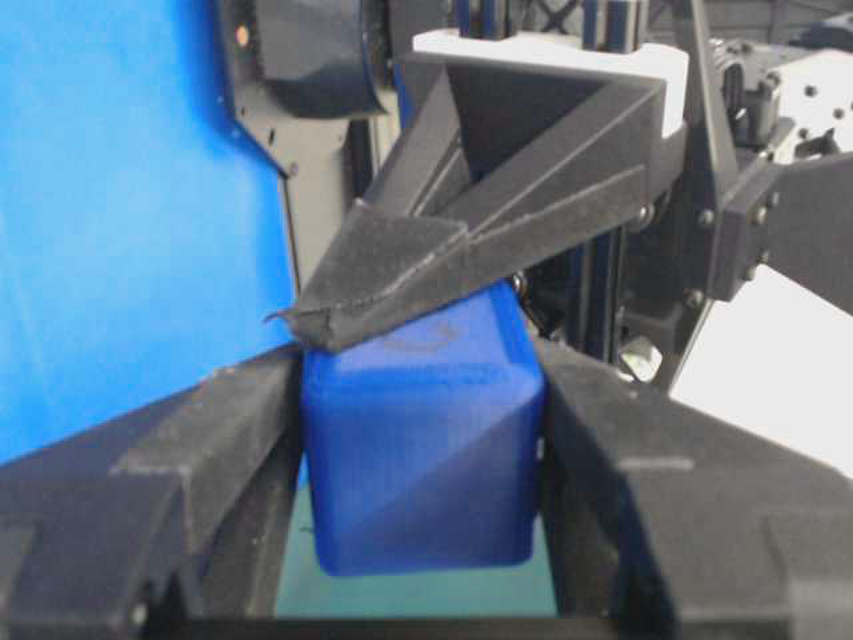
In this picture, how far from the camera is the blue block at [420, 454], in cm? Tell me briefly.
The camera sees the blue block at [420, 454] at a depth of 12.7 centimetres.
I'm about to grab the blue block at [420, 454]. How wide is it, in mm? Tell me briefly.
To grasp the blue block at [420, 454], the gripper must open about 35 millimetres.
